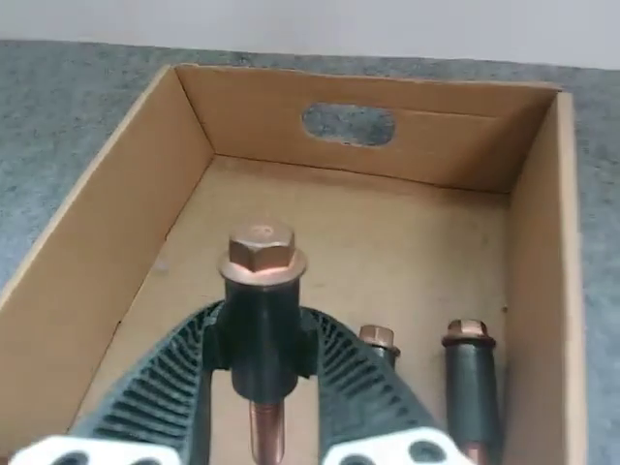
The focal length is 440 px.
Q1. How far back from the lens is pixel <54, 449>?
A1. The camera is 7.0 cm from pixel <54, 449>.

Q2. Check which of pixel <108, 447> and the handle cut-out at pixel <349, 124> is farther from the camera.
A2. The handle cut-out at pixel <349, 124> lies farther out.

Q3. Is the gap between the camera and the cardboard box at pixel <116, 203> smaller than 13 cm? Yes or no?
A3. no

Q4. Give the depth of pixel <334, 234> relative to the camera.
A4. Maybe 23.9 cm.

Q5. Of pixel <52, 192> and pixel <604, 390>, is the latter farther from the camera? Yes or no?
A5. no

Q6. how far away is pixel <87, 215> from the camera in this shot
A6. I'd estimate 19.7 cm.

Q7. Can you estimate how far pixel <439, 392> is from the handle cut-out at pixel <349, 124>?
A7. My estimate is 17.5 cm.

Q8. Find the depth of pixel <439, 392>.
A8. It's roughly 18.4 cm from the lens.

